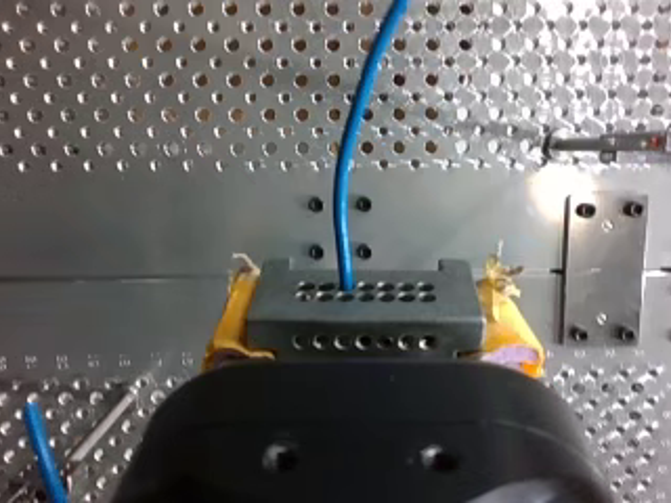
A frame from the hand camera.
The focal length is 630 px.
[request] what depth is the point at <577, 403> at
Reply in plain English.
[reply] The camera sees the point at <577, 403> at a depth of 41.2 centimeters.
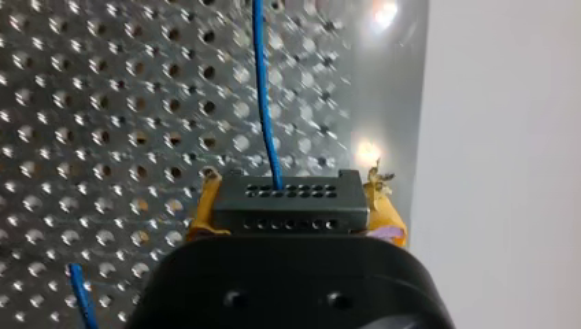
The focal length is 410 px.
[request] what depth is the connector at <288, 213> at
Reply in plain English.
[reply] The camera sees the connector at <288, 213> at a depth of 11.1 centimeters.
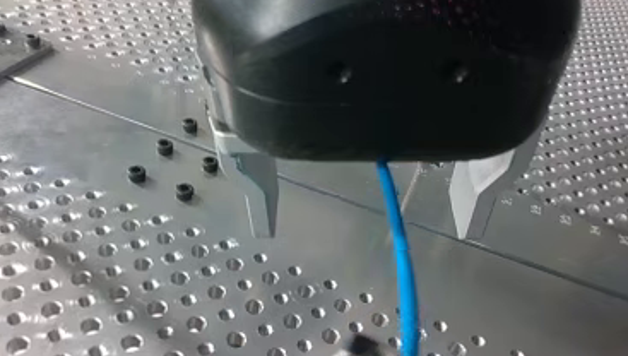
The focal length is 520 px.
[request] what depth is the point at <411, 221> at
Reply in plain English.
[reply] The camera sees the point at <411, 221> at a depth of 32.2 centimeters.
